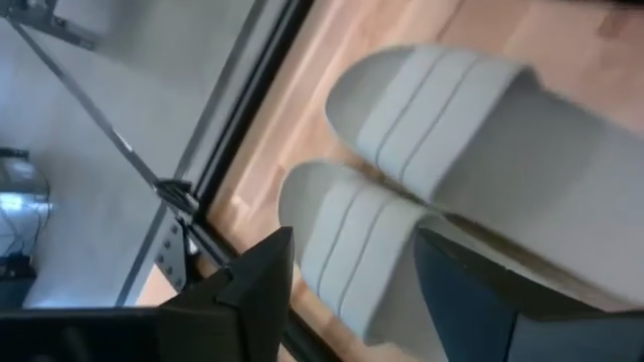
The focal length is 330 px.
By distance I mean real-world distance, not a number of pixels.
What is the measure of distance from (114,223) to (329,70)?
2.267 meters

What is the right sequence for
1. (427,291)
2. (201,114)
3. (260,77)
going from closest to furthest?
(427,291) < (260,77) < (201,114)

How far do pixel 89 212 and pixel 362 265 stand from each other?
8.659 ft

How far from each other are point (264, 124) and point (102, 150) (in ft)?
7.811

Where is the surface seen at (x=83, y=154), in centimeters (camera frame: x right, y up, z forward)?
(-175.8, 21.7, 234.4)

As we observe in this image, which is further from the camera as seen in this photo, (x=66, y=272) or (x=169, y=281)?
(x=66, y=272)

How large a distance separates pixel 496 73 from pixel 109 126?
8.403 feet

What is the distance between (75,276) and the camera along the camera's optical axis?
2291mm

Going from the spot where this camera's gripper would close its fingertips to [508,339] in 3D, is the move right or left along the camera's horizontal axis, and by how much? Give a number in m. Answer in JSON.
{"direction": "right", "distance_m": 0.024}

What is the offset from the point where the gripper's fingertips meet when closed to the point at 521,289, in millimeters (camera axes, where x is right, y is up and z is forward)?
(29, -2, -45)

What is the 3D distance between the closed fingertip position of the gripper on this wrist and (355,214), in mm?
108

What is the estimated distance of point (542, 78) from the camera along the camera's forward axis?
217mm

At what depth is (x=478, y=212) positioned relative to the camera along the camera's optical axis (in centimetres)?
23.1

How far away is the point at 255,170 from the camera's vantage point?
1.120ft

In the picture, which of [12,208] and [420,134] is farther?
[12,208]

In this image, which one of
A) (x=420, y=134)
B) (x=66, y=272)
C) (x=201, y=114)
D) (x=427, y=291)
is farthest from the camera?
(x=66, y=272)

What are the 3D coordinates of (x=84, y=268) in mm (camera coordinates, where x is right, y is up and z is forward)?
(-1677, -590, 2244)

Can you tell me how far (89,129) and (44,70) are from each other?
1031mm

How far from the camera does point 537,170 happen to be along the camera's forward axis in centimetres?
21.5

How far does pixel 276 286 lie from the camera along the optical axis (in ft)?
0.270

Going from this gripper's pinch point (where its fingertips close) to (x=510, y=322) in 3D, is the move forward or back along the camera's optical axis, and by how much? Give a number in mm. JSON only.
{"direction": "back", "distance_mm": 51}

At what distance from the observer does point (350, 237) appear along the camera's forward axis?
0.217m

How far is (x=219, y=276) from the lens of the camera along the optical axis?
0.071 m

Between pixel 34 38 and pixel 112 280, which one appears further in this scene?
pixel 34 38

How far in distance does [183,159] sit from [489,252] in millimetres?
1786

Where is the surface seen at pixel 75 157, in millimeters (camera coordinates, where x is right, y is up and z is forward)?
(-1848, 199, 2394)

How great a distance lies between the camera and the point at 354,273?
212 millimetres
